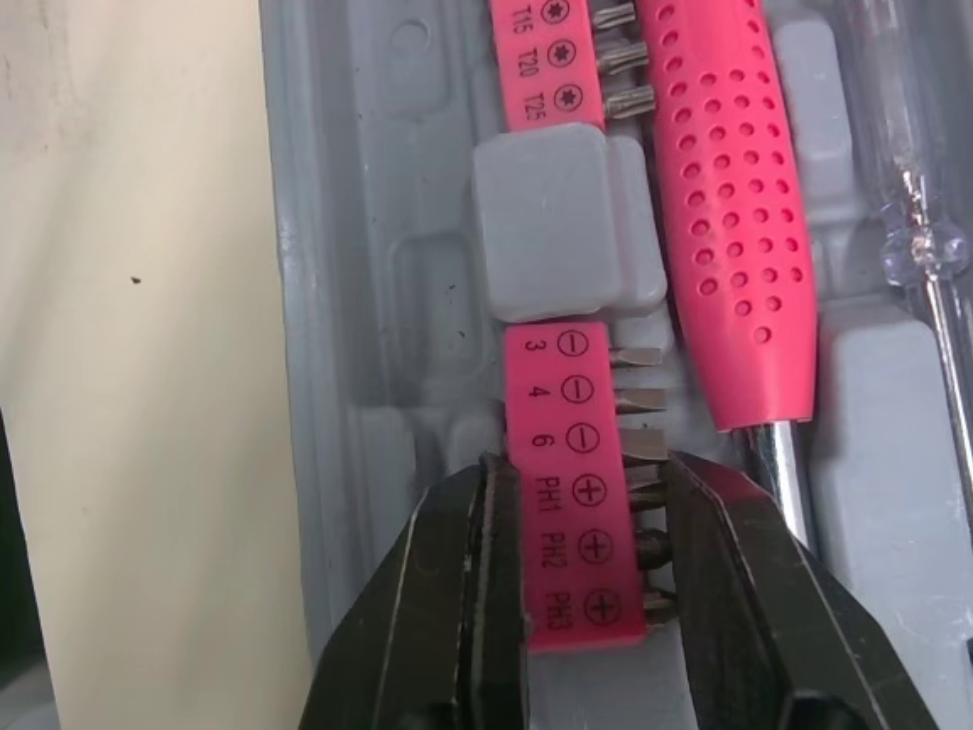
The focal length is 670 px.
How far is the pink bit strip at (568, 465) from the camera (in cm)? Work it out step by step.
Actual size: about 4.6 cm
Opposite edges: (551, 324), (590, 648)
Size in the image = sqrt((590 - 551)^2 + (648 - 324)^2) = 326 px
Distance from the camera = focal length * actual size / size in the image = 670 * 4.6 / 326 = 9.5 cm
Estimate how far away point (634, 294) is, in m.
0.101
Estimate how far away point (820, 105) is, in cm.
11.0
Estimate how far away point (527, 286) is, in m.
0.099
